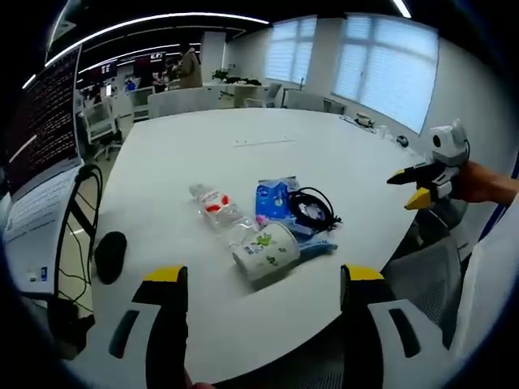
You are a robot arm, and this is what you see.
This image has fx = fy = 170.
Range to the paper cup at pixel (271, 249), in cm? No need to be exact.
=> 22 centimetres
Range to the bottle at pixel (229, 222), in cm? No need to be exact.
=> 28 centimetres
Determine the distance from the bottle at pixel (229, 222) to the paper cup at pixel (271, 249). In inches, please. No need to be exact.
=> 4 inches
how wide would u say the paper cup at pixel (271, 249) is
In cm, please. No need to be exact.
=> 6 centimetres
